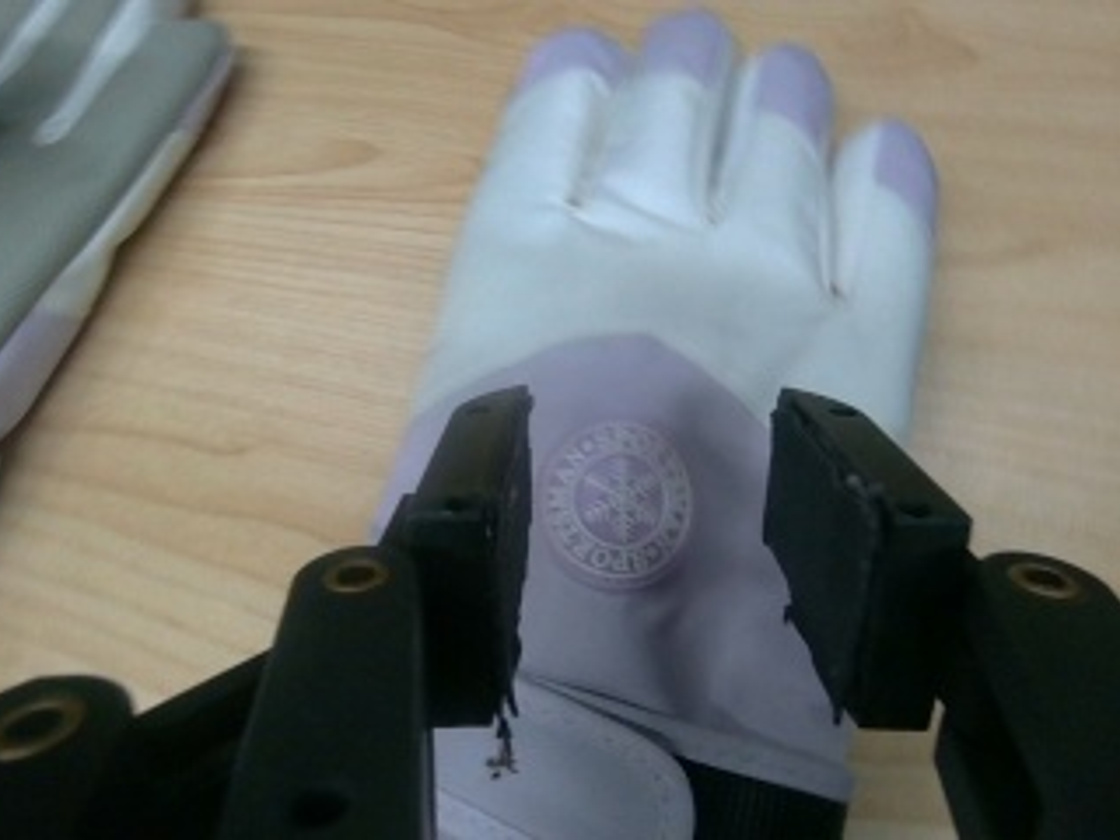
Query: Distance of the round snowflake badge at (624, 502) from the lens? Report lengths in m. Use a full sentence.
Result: Looking through the camera, the round snowflake badge at (624, 502) is about 0.131 m away.
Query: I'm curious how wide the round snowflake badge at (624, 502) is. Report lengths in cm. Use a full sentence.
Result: A grasp on the round snowflake badge at (624, 502) requires a jaw opening of about 2.5 cm.
